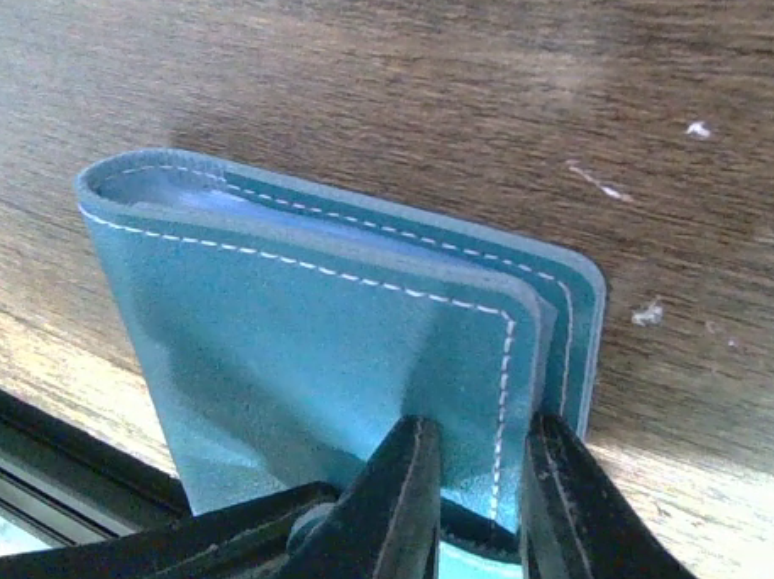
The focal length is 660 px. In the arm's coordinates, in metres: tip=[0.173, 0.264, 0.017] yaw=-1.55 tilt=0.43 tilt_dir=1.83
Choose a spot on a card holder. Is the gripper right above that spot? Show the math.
Card holder: pixel (298, 312)
Spot straight below the gripper: (481, 453)
Error right in the picture: about -0.028 m
Error up in the picture: about 0.019 m
Picture right, in the arm's axes = (cos(yaw), sin(yaw)) = (cos(-1.55), sin(-1.55)) = (0.021, -1.000)
Picture up, in the arm's axes = (-sin(yaw), cos(yaw)) = (1.000, 0.021)
Move = error right * picture right + error up * picture up = -0.028 * (0.021, -1.000) + 0.019 * (1.000, 0.021) = (0.018, 0.028) m
Goal = tip + move = (0.173, 0.264) + (0.018, 0.028) = (0.191, 0.292) m
Distance to move = sqrt(0.018^2 + 0.028^2) = 0.033 m
Lined up (within 0.02 m)? 0.033 >= 0.02, so no
